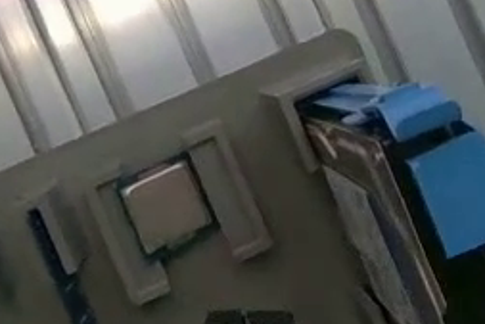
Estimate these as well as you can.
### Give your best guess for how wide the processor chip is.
3 centimetres.

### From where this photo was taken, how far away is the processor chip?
32 centimetres.

